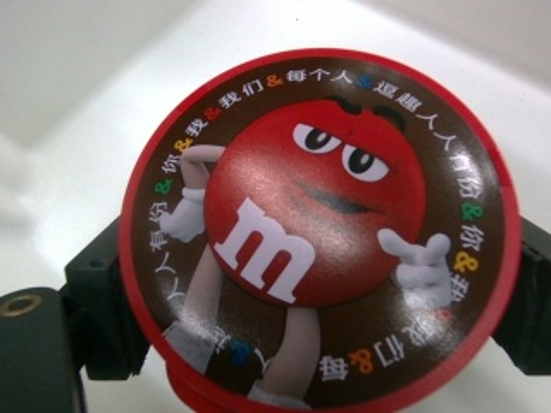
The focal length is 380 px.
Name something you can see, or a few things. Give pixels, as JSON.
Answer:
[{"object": "round red candy tin", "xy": [321, 236]}]

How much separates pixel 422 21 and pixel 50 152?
179mm

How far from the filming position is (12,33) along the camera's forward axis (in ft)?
0.462

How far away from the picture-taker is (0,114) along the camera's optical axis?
15.2 centimetres

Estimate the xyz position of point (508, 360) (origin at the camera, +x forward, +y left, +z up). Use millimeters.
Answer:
(112, -72, -48)

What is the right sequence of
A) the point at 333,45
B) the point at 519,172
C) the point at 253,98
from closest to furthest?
1. the point at 253,98
2. the point at 519,172
3. the point at 333,45

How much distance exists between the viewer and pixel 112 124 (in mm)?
174

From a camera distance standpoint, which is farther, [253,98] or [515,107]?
[515,107]

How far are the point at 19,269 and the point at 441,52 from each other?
194mm

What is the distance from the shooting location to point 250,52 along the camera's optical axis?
179 mm

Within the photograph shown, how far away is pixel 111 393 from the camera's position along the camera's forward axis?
12.3cm

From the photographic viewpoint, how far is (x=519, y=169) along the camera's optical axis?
13.6 centimetres

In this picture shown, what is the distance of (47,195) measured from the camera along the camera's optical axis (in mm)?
164

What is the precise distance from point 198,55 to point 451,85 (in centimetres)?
11.8

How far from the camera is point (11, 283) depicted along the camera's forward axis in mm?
138

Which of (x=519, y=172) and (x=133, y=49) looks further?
(x=133, y=49)

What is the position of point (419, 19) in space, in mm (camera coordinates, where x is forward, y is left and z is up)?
(167, -65, 85)

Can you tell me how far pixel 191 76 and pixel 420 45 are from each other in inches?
4.20
